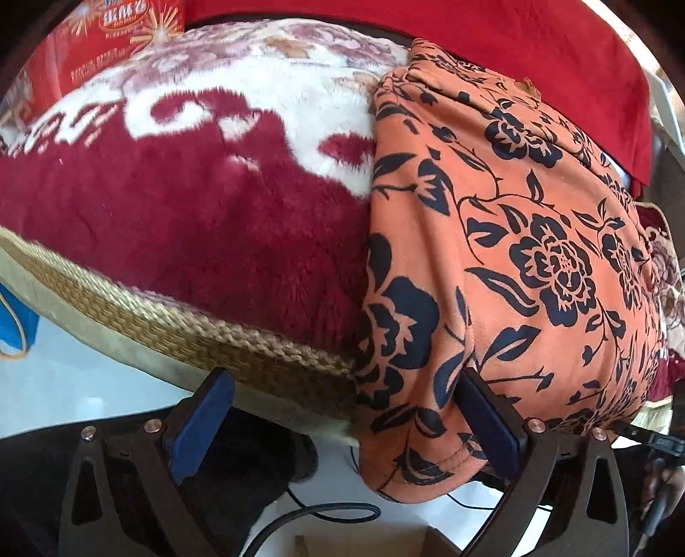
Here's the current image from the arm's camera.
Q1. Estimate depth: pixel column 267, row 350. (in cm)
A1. About 9.5 cm from the camera.

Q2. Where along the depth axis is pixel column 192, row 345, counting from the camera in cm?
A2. Somewhere near 9.2 cm.

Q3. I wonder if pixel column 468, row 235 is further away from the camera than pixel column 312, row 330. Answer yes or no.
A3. Yes

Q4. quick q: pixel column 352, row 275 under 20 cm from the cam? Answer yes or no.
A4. Yes

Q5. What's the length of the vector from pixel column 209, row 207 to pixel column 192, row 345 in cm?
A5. That's roughly 5.4 cm.

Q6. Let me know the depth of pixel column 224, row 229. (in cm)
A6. The camera is 8.7 cm from pixel column 224, row 229.

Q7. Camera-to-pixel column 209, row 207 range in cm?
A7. 8.7 cm.

